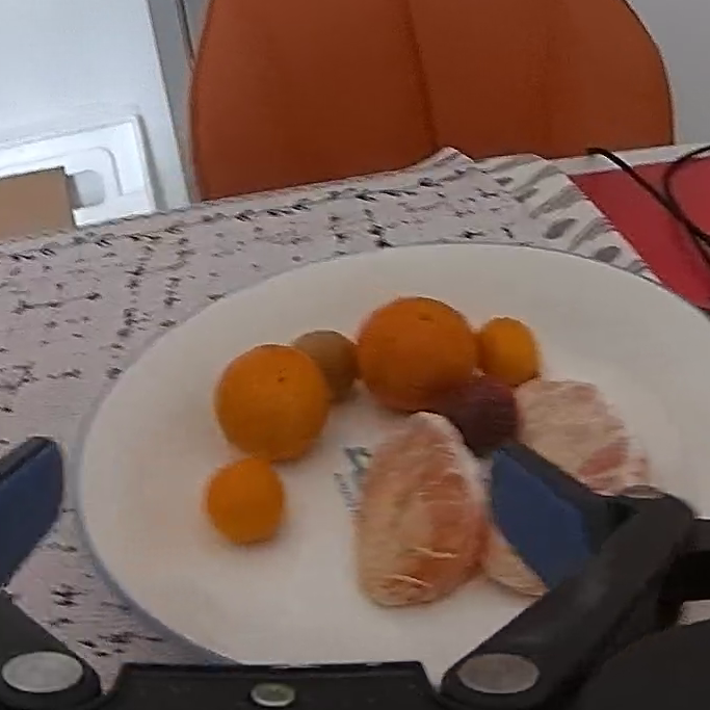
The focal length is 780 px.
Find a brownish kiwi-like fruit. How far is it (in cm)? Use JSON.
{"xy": [326, 360], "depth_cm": 27.4}
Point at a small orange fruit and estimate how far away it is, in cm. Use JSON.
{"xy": [246, 500], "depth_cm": 21.9}
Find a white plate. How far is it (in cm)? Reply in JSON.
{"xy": [667, 326], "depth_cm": 23.8}
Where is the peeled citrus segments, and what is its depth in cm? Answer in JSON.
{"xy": [423, 534], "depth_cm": 19.6}
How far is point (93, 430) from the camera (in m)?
0.237
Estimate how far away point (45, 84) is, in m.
1.667
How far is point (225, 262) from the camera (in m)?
0.416
